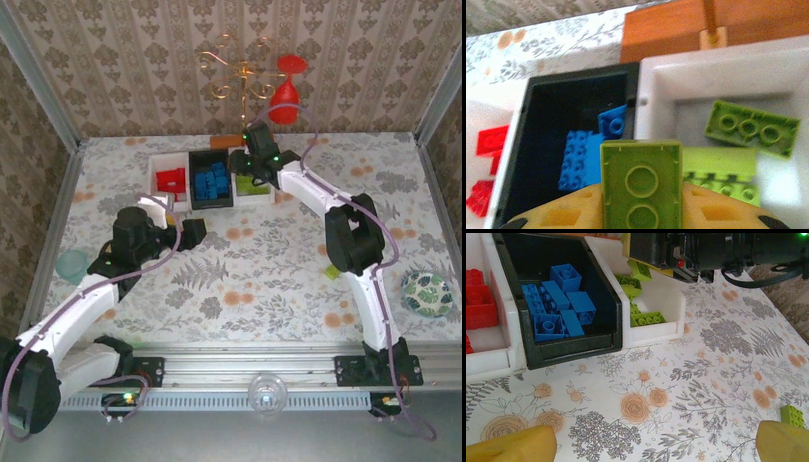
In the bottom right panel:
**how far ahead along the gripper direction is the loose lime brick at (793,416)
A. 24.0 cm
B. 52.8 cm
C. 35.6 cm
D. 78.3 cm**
A.

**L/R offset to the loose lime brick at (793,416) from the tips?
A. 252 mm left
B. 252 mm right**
B.

